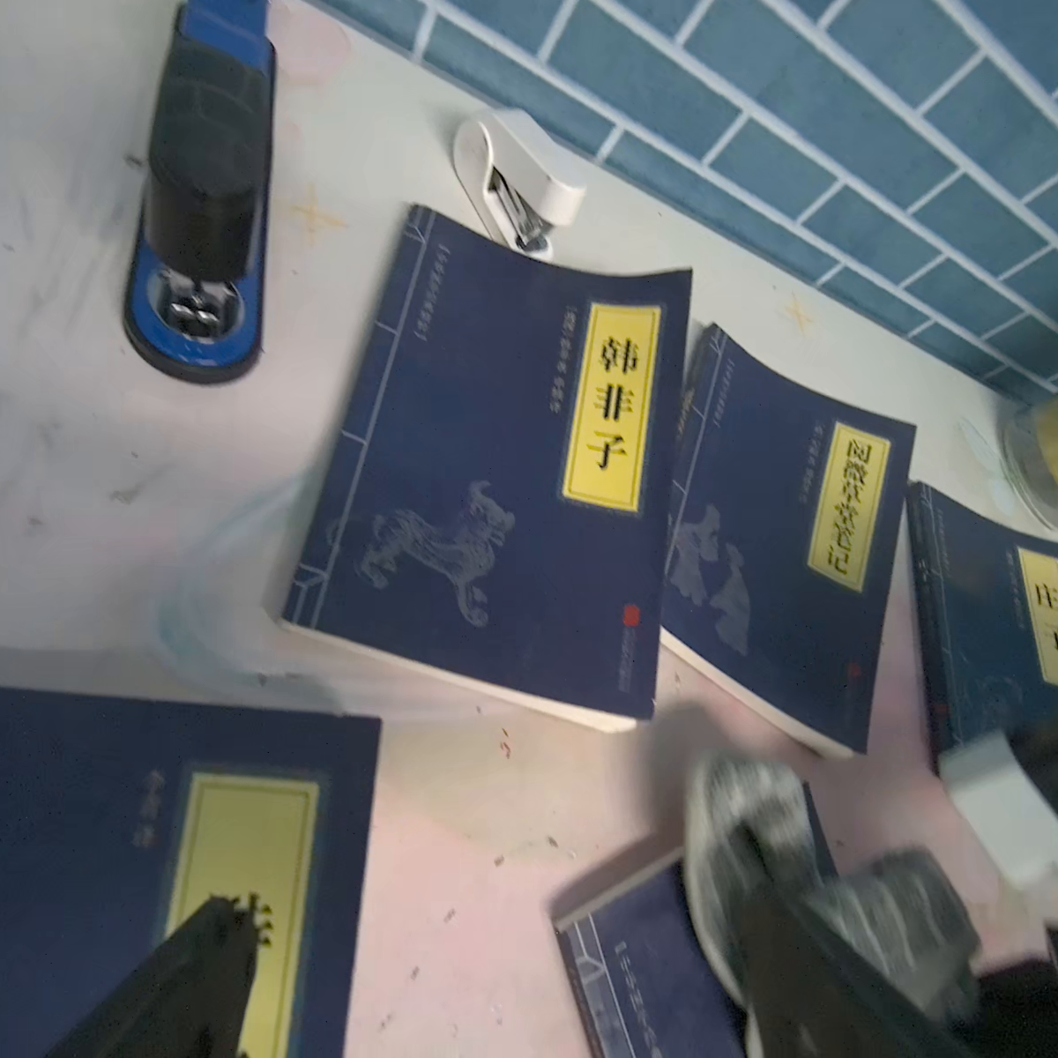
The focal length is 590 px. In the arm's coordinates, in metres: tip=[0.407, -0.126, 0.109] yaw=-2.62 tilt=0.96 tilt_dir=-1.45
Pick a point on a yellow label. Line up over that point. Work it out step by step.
Yellow label: pixel (618, 358)
Going straight down, the gripper lands at: (340, 867)
Offset right in the image ≈ 0.092 m
Offset up in the image ≈ 0.181 m
Image right, in the arm's axes = (cos(yaw), sin(yaw)) = (cos(-2.62), sin(-2.62)) = (-0.867, -0.498)
Image up, in the arm's axes = (-sin(yaw), cos(yaw)) = (0.498, -0.867)
Move = offset right · image right + offset up · image up = 0.092 · (-0.867, -0.498) + 0.181 · (0.498, -0.867) = (0.010, -0.203) m
New position = tip + move = (0.407, -0.126) + (0.010, -0.203) = (0.417, -0.329) m
Distance to move = √(0.010² + (-0.203)²) = 0.203 m
Lined up before moving (within 0.02 m)? 0.203 ≥ 0.02, so no
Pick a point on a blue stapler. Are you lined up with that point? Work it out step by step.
Blue stapler: pixel (195, 277)
Going straight down, the gripper lands at: (340, 867)
Offset right in the image ≈ -0.065 m
Offset up in the image ≈ 0.142 m
Image right, in the arm's axes = (cos(yaw), sin(yaw)) = (cos(-2.62), sin(-2.62)) = (-0.867, -0.498)
Image up, in the arm's axes = (-sin(yaw), cos(yaw)) = (0.498, -0.867)
Move = offset right · image right + offset up · image up = -0.065 · (-0.867, -0.498) + 0.142 · (0.498, -0.867) = (0.127, -0.091) m
New position = tip + move = (0.407, -0.126) + (0.127, -0.091) = (0.534, -0.217) m
Distance to move = √(0.127² + (-0.091)²) = 0.156 m
Lined up (within 0.02 m)? 0.156 ≥ 0.02, so no
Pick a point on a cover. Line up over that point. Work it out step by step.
Cover: pixel (794, 465)
Going straight down, the gripper lands at: (340, 867)
Offset right in the image ≈ 0.217 m
Offset up in the image ≈ 0.173 m
Image right, in the arm's axes = (cos(yaw), sin(yaw)) = (cos(-2.62), sin(-2.62)) = (-0.867, -0.498)
Image up, in the arm's axes = (-sin(yaw), cos(yaw)) = (0.498, -0.867)
Move = offset right · image right + offset up · image up = 0.217 · (-0.867, -0.498) + 0.173 · (0.498, -0.867) = (-0.102, -0.258) m
New position = tip + move = (0.407, -0.126) + (-0.102, -0.258) = (0.305, -0.384) m
Distance to move = √((-0.102)² + (-0.258)²) = 0.277 m
Lined up before moving (within 0.02 m)? 0.277 ≥ 0.02, so no
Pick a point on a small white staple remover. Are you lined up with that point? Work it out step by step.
Small white staple remover: pixel (525, 178)
Going straight down, the gripper lands at: (340, 867)
Offset right in the image ≈ 0.046 m
Offset up in the image ≈ 0.250 m
Image right, in the arm's axes = (cos(yaw), sin(yaw)) = (cos(-2.62), sin(-2.62)) = (-0.867, -0.498)
Image up, in the arm's axes = (-sin(yaw), cos(yaw)) = (0.498, -0.867)
Move = offset right · image right + offset up · image up = 0.046 · (-0.867, -0.498) + 0.250 · (0.498, -0.867) = (0.085, -0.240) m
New position = tip + move = (0.407, -0.126) + (0.085, -0.240) = (0.492, -0.366) m
Distance to move = √(0.085² + (-0.240)²) = 0.255 m
Lined up (within 0.02 m)? 0.255 ≥ 0.02, so no
